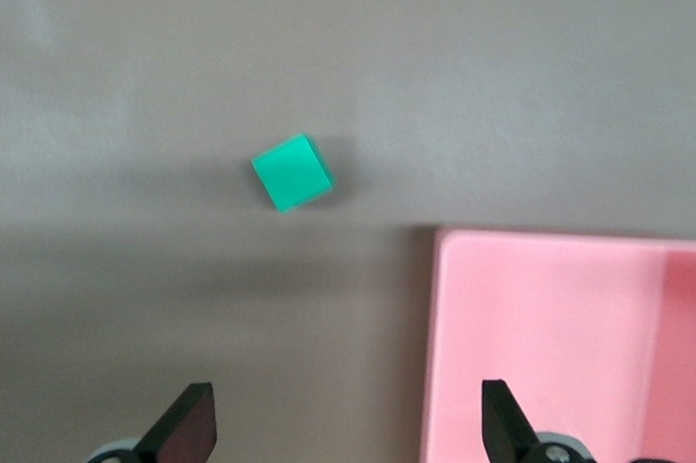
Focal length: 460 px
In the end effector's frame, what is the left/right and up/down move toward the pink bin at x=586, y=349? 21.4 centimeters right, then 9.5 centimeters down
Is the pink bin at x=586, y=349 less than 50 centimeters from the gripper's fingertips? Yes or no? yes
